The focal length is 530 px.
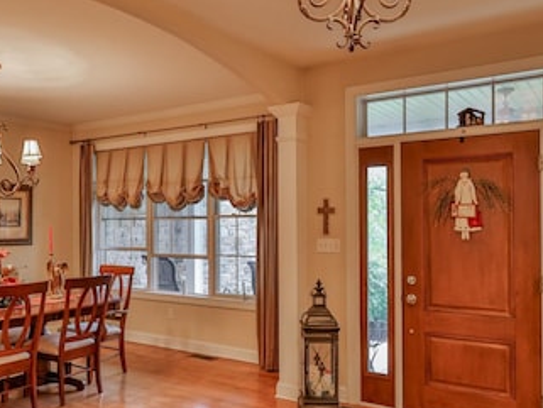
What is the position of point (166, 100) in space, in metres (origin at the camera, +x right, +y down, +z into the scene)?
(-1.12, -1.08, 5.55)

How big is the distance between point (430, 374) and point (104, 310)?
8.58ft

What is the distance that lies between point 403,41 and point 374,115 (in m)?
0.61

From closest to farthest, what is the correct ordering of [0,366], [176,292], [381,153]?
[0,366]
[381,153]
[176,292]

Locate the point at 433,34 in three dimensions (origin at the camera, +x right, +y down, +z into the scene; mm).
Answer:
(1115, -1170, 3816)

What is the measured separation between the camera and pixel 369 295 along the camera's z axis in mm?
4193

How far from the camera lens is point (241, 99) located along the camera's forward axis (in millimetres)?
5469

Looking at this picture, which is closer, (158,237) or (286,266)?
(286,266)

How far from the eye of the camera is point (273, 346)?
200 inches

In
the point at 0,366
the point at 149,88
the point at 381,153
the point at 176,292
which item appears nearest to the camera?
the point at 0,366

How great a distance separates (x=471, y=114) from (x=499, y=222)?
781 mm

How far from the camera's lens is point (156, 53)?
4.03m

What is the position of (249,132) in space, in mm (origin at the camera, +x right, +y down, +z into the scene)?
(-238, -718, 5413)

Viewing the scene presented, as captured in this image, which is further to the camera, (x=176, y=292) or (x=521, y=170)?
(x=176, y=292)

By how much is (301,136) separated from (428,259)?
1.38 metres

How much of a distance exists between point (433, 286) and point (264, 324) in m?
1.82

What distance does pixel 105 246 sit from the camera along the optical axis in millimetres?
6647

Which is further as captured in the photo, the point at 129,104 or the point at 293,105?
the point at 129,104

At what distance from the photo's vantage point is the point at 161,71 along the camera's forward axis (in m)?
4.51

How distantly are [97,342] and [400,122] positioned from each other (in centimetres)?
302

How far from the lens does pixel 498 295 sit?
373cm

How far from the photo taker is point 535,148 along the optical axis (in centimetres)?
363

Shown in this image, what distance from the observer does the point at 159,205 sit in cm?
618
